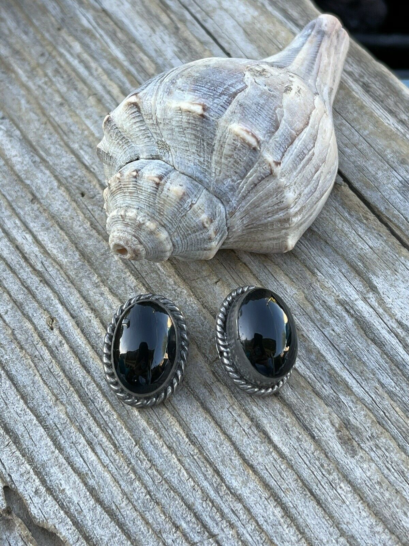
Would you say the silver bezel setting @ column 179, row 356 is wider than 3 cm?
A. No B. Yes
A
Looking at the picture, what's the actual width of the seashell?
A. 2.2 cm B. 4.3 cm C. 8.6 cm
B
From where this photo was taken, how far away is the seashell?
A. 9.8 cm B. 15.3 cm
B
